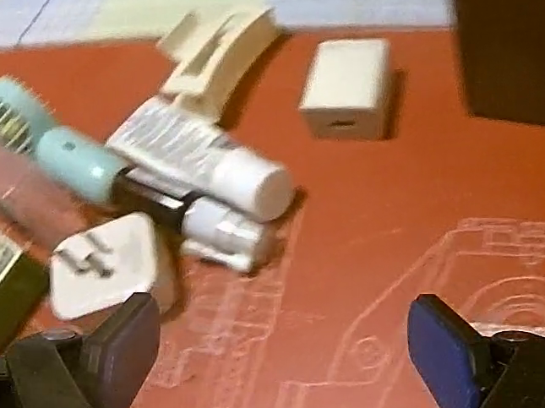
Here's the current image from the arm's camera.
Input: Suppose the white cap at (250, 182) and the small white bottle at (160, 137) swapped spots. In the image, which side of the small white bottle at (160, 137) would the white cap at (250, 182) then be on: right or left? Answer in JSON.
Output: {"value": "left"}
Input: If I want to set a napkin beside the small white bottle at (160, 137) on the side facing the white cap at (250, 182), which side of the small white bottle at (160, 137) is that in the image, left or right? Answer in JSON.
Output: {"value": "right"}
